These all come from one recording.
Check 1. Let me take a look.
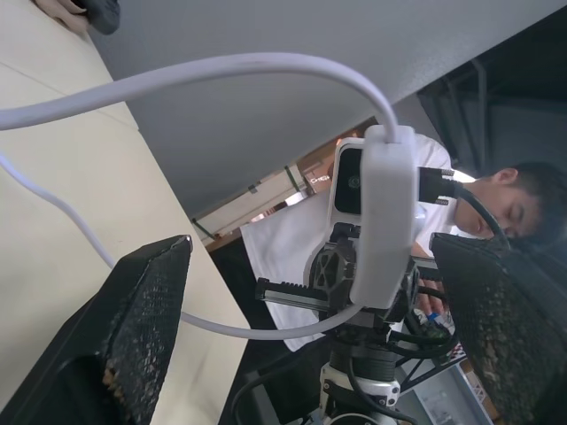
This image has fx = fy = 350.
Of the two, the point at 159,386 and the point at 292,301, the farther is the point at 292,301.
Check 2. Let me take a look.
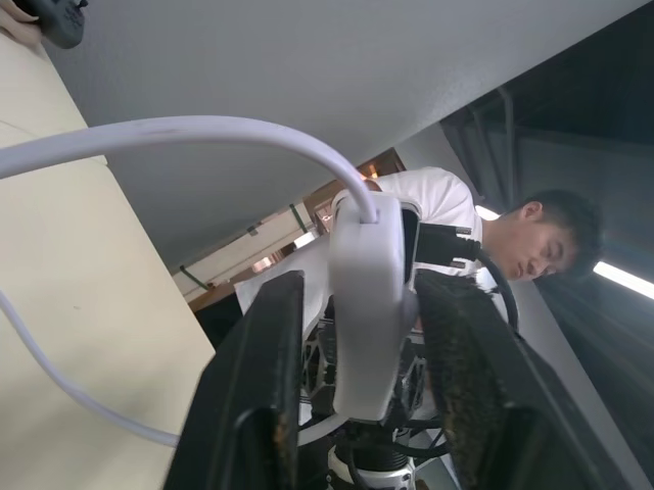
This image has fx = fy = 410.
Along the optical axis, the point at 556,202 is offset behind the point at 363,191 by 777 mm.
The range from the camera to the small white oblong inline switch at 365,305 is 84 mm.
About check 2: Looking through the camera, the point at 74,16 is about 528 mm away.
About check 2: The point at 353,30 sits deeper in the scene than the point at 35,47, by 281 mm.
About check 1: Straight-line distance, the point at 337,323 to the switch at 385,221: 75 mm.
